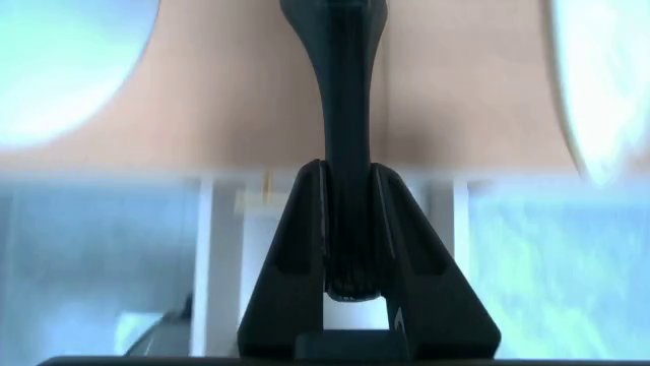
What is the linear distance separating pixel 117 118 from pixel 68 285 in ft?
3.460

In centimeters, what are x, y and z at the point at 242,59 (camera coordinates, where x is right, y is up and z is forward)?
(-4.4, 6.6, 17.7)

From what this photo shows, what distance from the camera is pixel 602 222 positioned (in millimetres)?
825

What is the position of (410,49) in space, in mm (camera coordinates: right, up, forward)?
(43, 66, 165)

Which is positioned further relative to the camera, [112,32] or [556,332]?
[556,332]

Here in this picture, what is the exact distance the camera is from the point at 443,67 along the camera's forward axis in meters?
0.165

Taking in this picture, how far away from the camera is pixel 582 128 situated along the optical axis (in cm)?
15.9

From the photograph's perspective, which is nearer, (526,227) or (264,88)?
(264,88)

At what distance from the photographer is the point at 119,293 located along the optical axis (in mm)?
939

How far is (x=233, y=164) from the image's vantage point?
170 mm

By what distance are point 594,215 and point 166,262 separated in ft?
3.737

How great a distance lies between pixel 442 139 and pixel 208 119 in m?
0.119

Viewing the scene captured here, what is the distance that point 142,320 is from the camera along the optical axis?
0.930 metres

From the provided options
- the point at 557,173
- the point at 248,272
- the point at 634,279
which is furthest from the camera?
the point at 634,279

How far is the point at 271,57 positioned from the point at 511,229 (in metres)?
0.863

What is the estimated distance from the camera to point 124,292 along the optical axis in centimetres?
93.7

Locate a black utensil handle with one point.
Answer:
(340,82)

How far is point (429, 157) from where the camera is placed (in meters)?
0.160
